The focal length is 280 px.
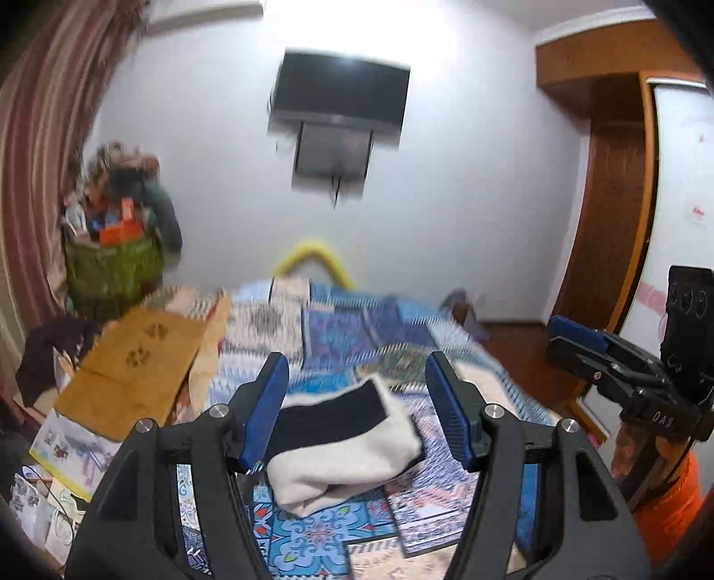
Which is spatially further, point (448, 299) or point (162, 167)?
point (448, 299)

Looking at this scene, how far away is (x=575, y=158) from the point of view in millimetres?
1628

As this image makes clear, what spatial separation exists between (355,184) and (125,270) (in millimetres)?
1359

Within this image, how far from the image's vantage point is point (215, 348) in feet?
2.061

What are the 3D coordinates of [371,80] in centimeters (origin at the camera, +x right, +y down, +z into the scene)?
(7.6, -115.7, 120.7)

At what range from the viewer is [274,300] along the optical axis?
0.817 meters

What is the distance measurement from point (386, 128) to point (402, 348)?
4.030ft

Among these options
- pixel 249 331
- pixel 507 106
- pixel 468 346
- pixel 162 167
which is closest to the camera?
pixel 249 331

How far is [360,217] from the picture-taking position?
62.38 inches

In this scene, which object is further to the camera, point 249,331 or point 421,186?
point 421,186

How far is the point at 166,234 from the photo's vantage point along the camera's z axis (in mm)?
1294

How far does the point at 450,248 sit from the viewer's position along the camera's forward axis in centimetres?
176.1

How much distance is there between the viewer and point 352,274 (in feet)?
5.618

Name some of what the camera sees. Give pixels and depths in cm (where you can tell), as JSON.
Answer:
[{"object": "patterned bedspread", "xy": [330, 339], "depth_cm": 74.9}, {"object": "wooden board", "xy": [134, 357], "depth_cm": 52.7}, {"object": "wall TV", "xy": [341, 103], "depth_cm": 124.0}, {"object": "wooden door", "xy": [598, 213]}]

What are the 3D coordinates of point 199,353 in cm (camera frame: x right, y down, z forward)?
(-42.6, 17.5, 63.1)

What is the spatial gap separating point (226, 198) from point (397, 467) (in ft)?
5.150

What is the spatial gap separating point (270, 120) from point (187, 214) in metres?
0.742

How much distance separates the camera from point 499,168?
1587 mm
